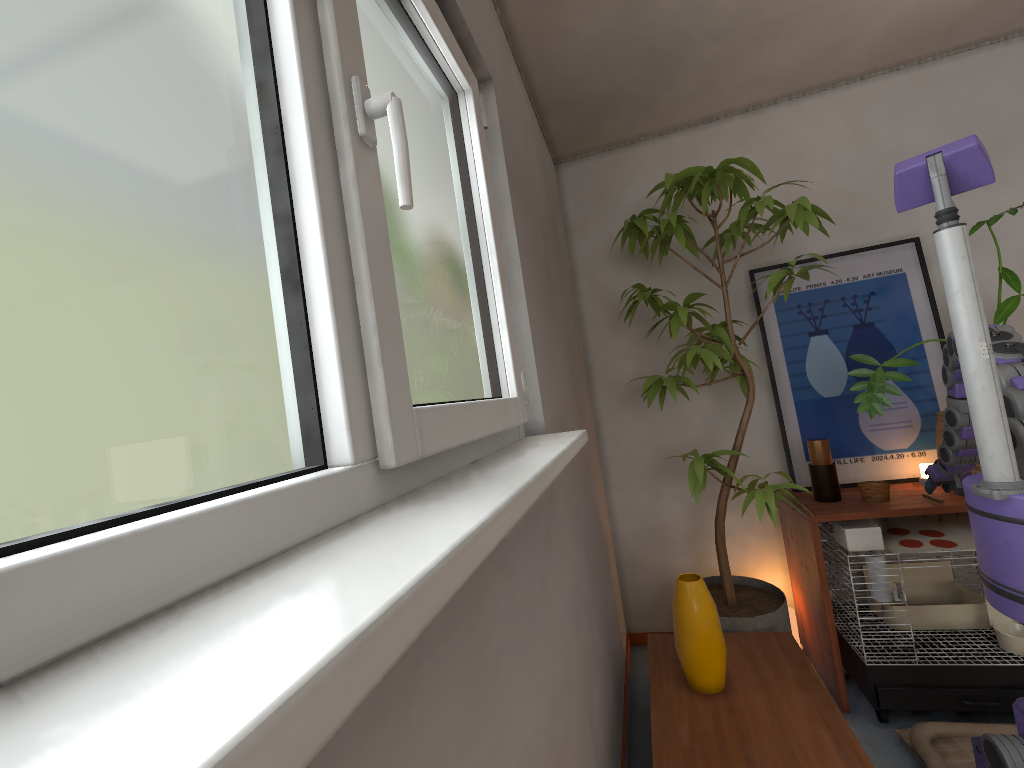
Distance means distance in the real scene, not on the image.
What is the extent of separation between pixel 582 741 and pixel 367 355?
3.293ft

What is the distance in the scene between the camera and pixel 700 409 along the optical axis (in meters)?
2.172

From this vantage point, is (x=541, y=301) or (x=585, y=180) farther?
(x=585, y=180)

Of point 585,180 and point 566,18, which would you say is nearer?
point 566,18

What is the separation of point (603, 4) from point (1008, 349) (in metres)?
1.426

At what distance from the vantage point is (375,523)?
16.29 inches

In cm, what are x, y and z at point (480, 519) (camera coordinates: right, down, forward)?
(-2.5, 10.8, 37.2)

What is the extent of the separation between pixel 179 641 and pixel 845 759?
4.544ft

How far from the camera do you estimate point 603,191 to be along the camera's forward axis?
2.287m

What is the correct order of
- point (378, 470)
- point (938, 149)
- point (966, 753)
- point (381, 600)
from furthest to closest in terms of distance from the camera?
point (966, 753) > point (938, 149) > point (378, 470) > point (381, 600)

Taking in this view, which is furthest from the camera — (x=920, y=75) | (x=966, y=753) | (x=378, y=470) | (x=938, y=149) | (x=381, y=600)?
(x=920, y=75)

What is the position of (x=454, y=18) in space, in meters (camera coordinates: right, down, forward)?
(-0.120, -0.764, 0.978)

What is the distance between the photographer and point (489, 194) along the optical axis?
1.056 metres

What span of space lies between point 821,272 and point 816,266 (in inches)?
22.55

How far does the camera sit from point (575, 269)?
2.322 m

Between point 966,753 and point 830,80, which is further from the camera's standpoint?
point 830,80

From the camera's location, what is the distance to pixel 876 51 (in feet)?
6.066

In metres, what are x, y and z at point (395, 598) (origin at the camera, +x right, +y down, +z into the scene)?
(-0.059, 0.108, 0.235)

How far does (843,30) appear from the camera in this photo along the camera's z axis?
5.580ft

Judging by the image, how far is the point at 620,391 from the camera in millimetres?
2265

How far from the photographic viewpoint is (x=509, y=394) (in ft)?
3.396

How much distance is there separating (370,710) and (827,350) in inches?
87.55

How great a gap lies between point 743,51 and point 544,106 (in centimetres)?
75.2
